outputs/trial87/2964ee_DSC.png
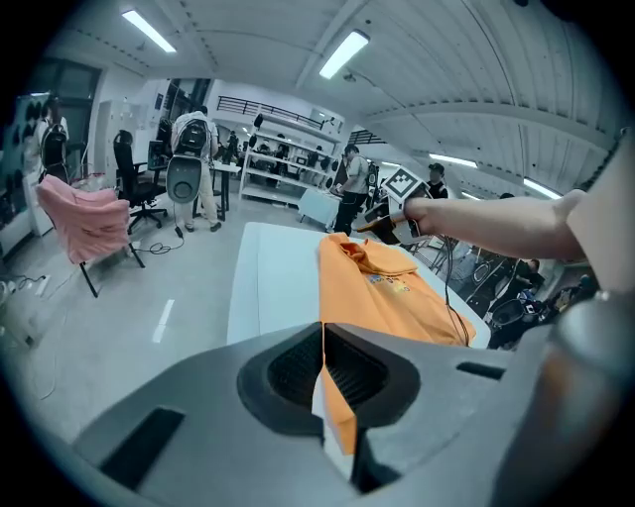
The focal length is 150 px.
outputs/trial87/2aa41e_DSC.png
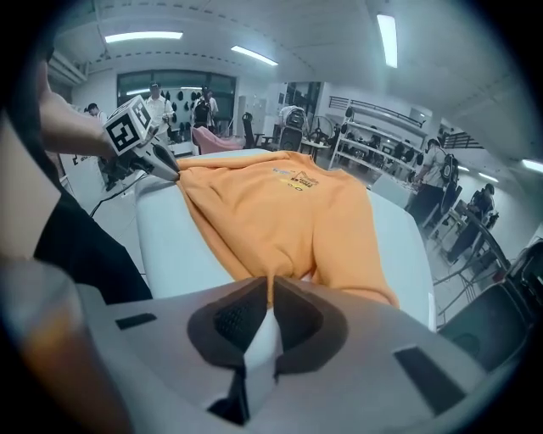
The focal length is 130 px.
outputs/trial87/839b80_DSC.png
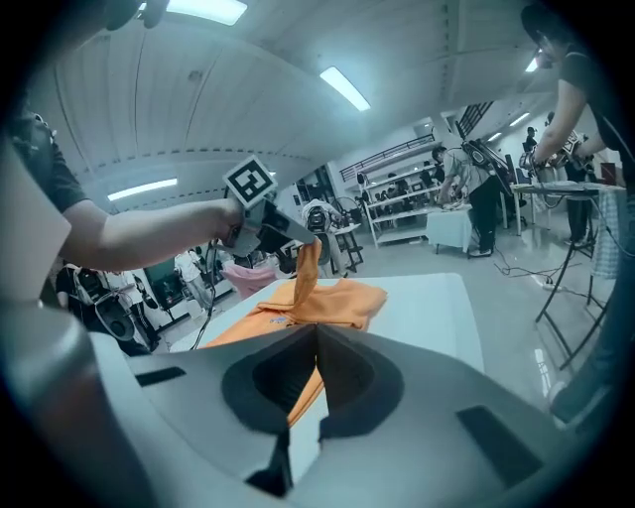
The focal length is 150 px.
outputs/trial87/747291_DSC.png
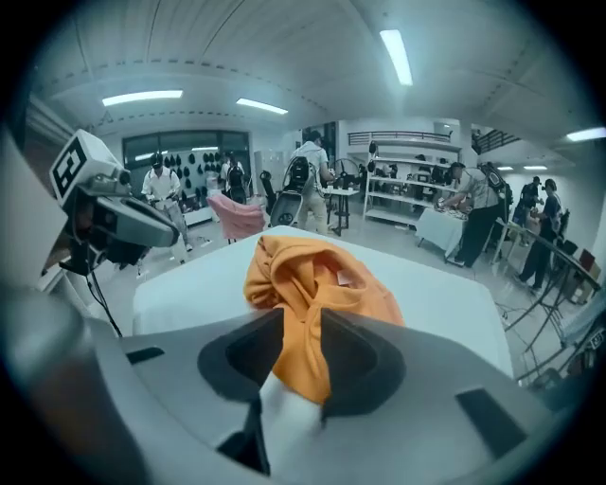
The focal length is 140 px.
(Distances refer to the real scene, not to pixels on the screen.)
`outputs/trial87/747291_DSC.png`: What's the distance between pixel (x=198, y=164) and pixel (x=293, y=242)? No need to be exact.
4.6 m
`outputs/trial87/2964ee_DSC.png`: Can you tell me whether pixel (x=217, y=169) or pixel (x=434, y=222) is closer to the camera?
pixel (x=434, y=222)
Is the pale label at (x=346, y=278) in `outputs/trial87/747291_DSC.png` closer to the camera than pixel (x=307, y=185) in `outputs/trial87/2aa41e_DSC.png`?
yes
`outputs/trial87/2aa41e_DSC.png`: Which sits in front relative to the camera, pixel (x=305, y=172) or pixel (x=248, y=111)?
pixel (x=305, y=172)
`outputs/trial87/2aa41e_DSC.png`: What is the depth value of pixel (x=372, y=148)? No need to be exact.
2.2 m
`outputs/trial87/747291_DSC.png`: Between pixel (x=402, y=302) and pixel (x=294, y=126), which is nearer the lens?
pixel (x=402, y=302)
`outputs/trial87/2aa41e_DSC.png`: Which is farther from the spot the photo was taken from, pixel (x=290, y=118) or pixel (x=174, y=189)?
pixel (x=290, y=118)
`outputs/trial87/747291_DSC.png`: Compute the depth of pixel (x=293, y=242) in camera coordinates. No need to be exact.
0.2 m
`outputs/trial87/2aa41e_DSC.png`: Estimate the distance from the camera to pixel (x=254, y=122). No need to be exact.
3.8 m
